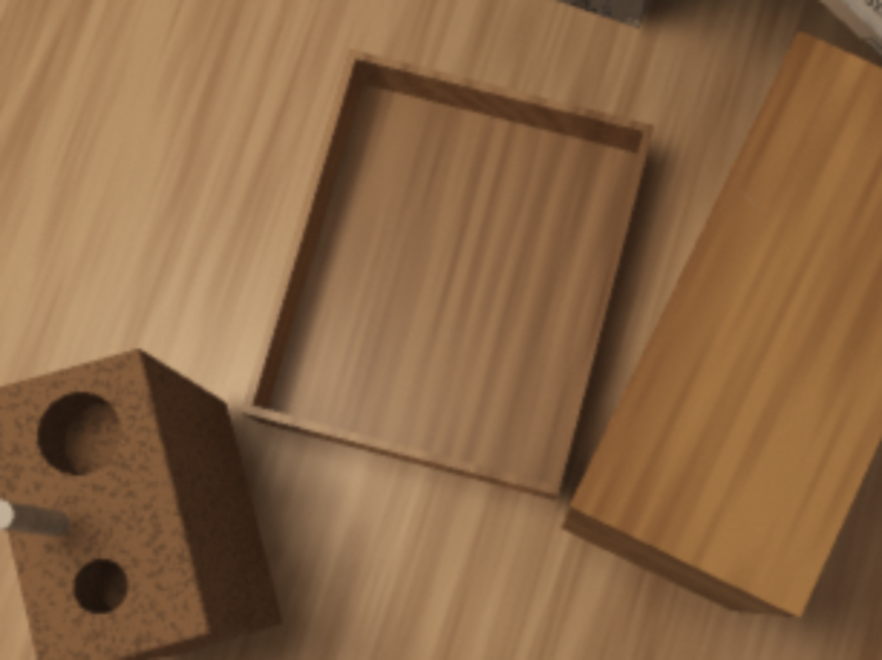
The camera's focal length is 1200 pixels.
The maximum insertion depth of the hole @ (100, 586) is 0.7 inches.
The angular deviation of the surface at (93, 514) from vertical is 90°.
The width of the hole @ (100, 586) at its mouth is 0.5 inches.
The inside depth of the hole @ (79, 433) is 0.6 inches.
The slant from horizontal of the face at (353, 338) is 0°.
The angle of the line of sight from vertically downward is 13°.
